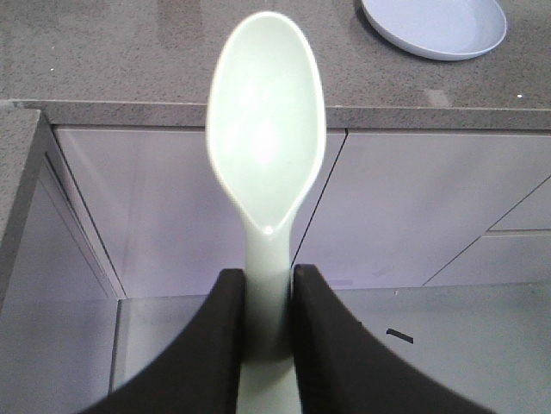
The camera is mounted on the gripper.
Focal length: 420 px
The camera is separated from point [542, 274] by one thousand two hundred fifteen millimetres.
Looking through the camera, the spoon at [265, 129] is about one hundred twenty millimetres away.
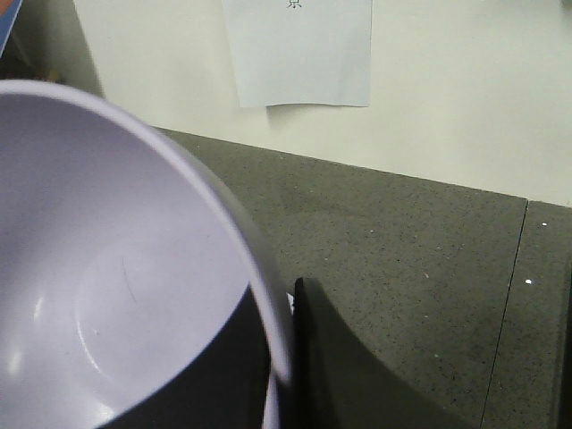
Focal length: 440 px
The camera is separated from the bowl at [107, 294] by one hundred fifty-four millimetres.
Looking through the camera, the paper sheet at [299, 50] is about six hundred forty-one millimetres away.
